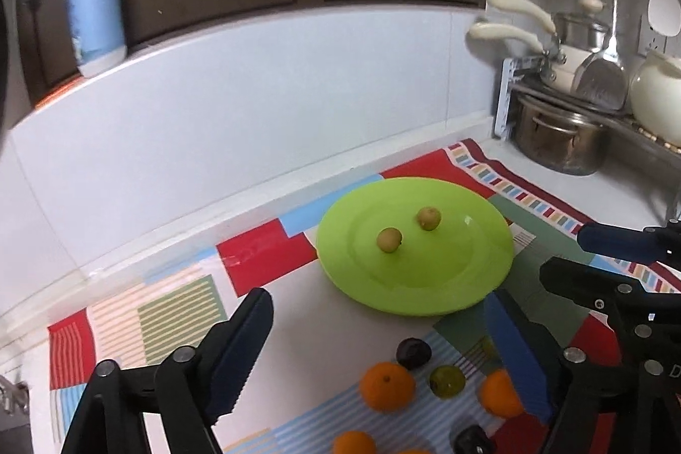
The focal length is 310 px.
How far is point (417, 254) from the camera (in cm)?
33.4
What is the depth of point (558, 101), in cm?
42.3
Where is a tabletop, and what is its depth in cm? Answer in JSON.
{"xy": [610, 190], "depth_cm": 43.4}
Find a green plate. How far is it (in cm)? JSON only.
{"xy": [448, 279], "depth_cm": 30.3}
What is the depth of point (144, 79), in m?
0.21
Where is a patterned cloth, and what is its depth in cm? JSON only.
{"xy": [261, 250], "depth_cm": 33.8}
